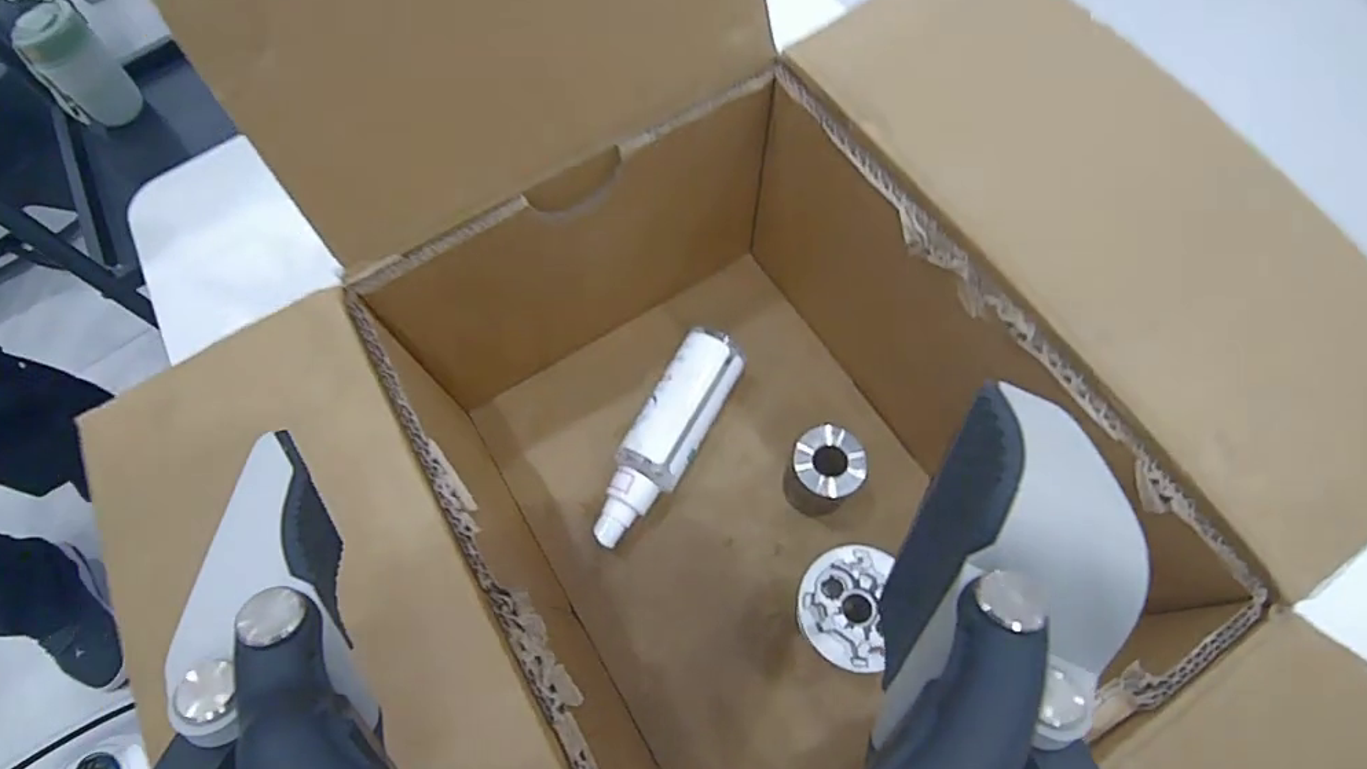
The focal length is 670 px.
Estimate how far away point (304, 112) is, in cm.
23.4
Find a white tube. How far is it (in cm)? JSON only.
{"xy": [653, 457], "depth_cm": 36.1}
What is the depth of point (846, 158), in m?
0.301
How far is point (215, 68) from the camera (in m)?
0.215
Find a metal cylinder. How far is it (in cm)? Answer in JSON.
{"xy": [824, 468], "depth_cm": 36.1}
